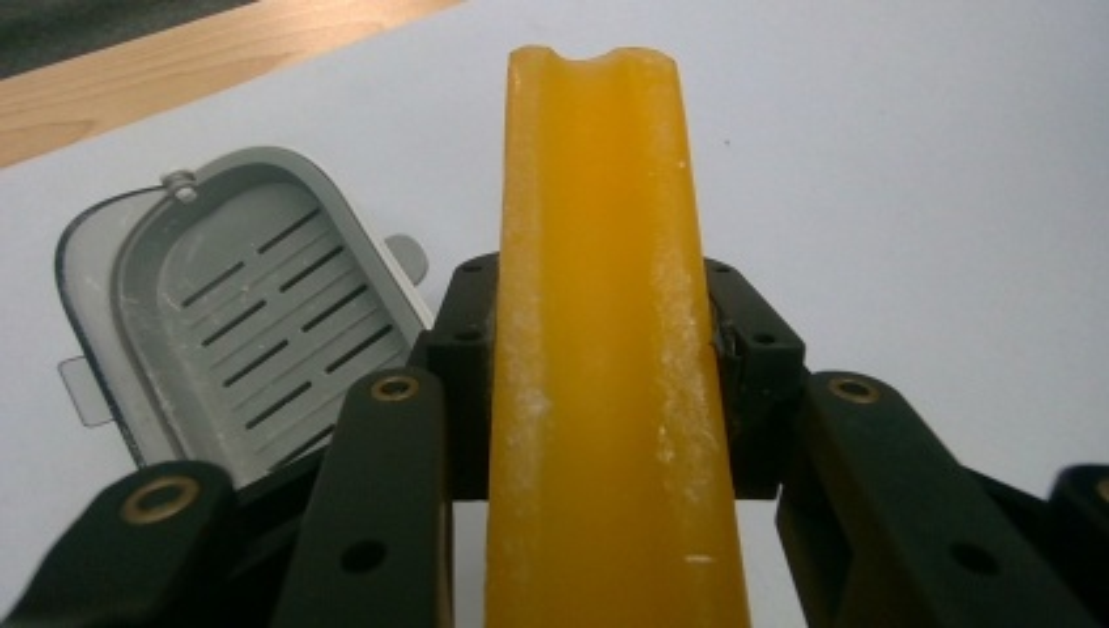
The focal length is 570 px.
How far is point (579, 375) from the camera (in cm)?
7.9
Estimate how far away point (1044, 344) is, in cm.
25.7
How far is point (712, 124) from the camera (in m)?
0.28
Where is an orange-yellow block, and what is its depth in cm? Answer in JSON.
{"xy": [613, 542], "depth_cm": 7.0}
